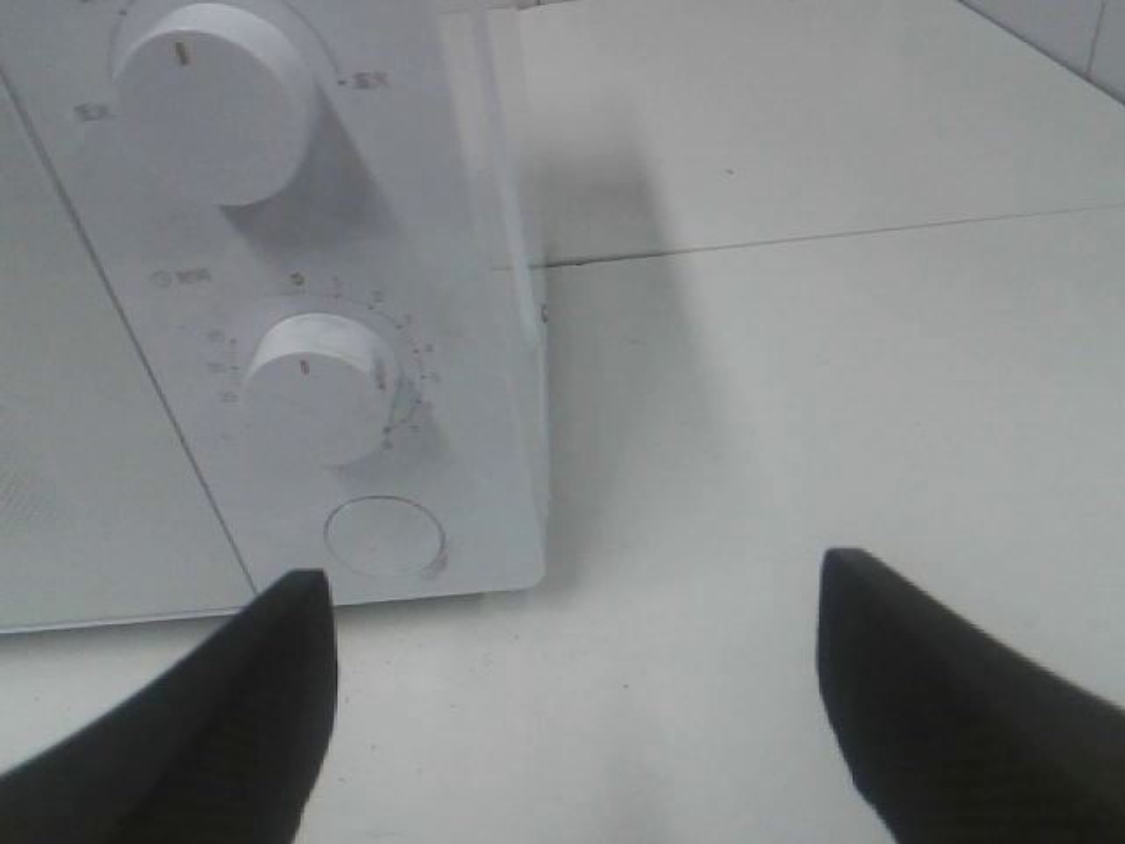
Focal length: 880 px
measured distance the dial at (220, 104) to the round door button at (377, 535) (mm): 136
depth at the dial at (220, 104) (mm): 178
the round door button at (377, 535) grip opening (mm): 35
